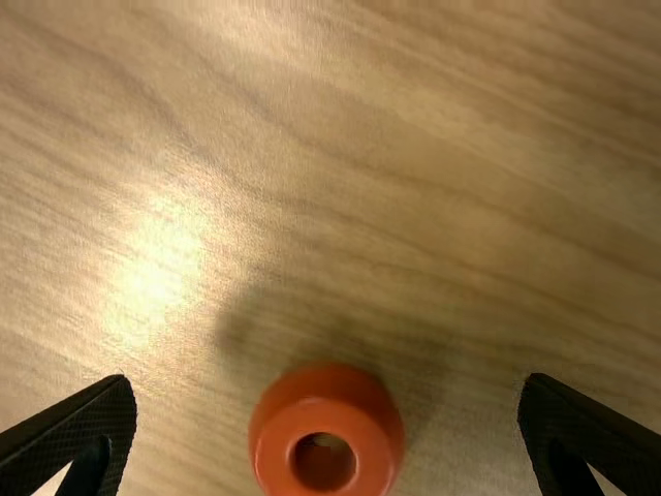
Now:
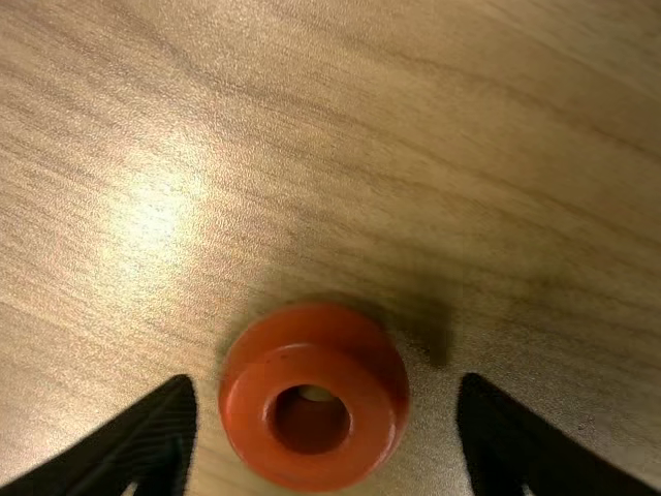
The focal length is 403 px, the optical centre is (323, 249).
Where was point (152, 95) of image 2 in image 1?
[203, 200]
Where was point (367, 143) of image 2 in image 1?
[369, 238]
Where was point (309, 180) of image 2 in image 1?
[323, 266]
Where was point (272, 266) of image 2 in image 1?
[291, 332]
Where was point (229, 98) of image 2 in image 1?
[263, 204]
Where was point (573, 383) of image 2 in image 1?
hidden
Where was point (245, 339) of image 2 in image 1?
[271, 394]
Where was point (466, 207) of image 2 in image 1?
[448, 287]
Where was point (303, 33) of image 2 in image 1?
[319, 157]
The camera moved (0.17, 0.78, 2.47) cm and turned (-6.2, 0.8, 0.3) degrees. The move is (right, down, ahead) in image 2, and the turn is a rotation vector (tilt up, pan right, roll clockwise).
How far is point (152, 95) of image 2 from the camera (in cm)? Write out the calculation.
In image 1: (203, 200)
Lens distortion: small
Without the rotation = (203, 200) rotated by (6.2, -0.8, -0.3) degrees = (194, 155)
Shift in y = 155 − 95 = 60 px
Pixels from centre = 155 − 249 = -94 px
Depth = (focal length × move down − pixels from centre × move ahead) ÷ shift = (403 × 0.78 − (-94) × 2.47) ÷ 60 = (314.34 − (-232.18)) ÷ 60 = 546.52 ÷ 60 = 9.1 cm
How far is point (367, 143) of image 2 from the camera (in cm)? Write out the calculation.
In image 1: (369, 238)
Lens distortion: small
Without the rotation = (369, 238) rotated by (6.2, -0.8, -0.3) degrees = (364, 194)
Shift in y = 194 − 143 = 51 px
Pixels from centre = 194 − 249 = -55 px
Depth = (focal length × move down − pixels from centre × move ahead) ÷ shift = (403 × 0.78 − (-55) × 2.47) ÷ 51 = (314.34 − (-135.85)) ÷ 51 = 450.19 ÷ 51 = 8.8 cm
